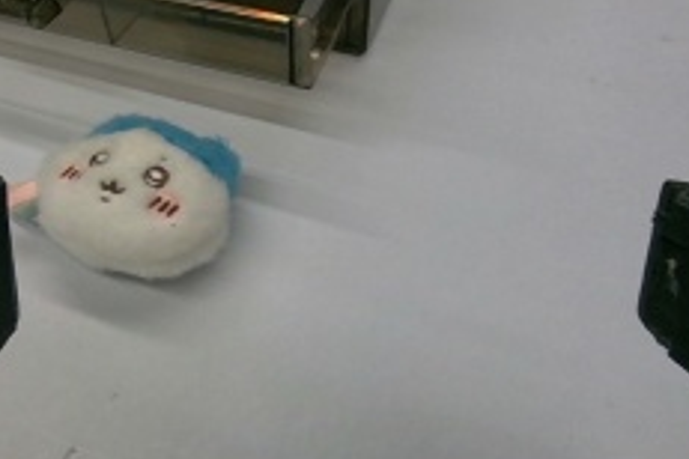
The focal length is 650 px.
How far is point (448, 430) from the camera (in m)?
0.17
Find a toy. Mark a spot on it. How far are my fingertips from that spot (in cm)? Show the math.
Where the fingertips would meet: at (318, 207), depth: about 11.2 cm
Toy: at (132, 195), depth: about 19.1 cm
Forward = object depth - fingertip depth = 19.1 - 11.2 = 7.9 cm
Right of the fingertips: about -4.8 cm
Down from the fingertips: about 0.2 cm
Distance = sqrt(forward^2 + right^2 + down^2) = sqrt(7.9^2 + (-4.8)^2 + 0.2^2) = 9.2 cm
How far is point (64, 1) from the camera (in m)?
0.23
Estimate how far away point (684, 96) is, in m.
0.27
